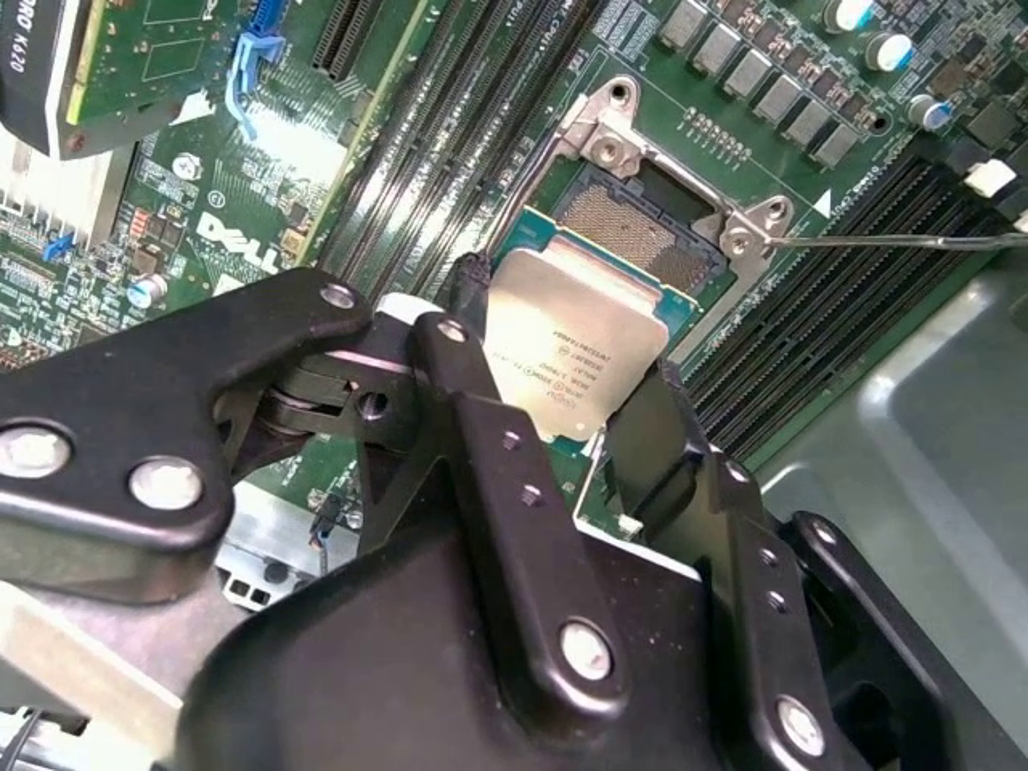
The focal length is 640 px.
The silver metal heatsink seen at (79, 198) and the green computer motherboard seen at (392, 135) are 9.3 cm apart.
